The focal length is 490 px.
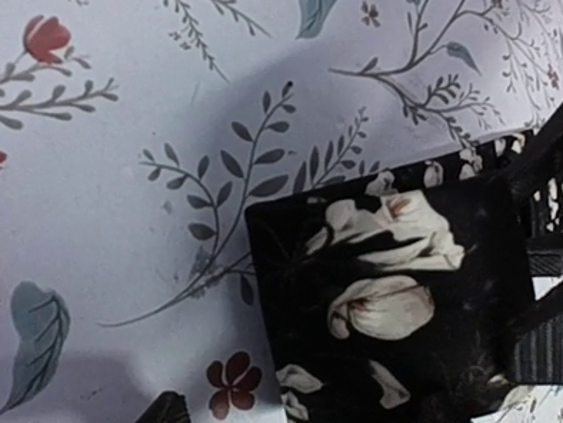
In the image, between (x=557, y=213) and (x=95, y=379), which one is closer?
(x=95, y=379)

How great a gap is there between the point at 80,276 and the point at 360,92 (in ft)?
0.347

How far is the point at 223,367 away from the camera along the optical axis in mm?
116

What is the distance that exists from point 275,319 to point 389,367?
0.026m

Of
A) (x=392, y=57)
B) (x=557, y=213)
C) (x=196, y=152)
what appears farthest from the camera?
(x=392, y=57)

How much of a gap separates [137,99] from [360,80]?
7.9 cm

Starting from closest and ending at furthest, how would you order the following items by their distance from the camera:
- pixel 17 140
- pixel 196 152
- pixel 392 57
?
pixel 17 140, pixel 196 152, pixel 392 57

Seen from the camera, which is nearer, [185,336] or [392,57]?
[185,336]

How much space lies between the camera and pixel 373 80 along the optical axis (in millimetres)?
162

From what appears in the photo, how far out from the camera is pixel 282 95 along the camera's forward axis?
0.448 ft

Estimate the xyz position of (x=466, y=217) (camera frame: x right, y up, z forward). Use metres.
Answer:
(0.036, -0.002, 0.090)

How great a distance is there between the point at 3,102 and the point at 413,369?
10.2 centimetres

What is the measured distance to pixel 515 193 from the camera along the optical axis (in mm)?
127

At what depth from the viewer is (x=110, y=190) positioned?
10.5 cm

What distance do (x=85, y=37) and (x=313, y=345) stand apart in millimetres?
86

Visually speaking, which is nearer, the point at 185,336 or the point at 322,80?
the point at 185,336

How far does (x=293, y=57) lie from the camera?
0.141 meters

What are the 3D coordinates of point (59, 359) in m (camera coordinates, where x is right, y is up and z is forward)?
(-0.047, -0.032, 0.093)

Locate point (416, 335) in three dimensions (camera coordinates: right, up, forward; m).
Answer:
(0.026, -0.025, 0.092)

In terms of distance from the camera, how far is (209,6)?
0.410 feet

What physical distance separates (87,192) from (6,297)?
0.029 meters

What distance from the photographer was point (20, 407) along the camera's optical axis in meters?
0.086

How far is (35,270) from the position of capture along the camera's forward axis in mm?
92
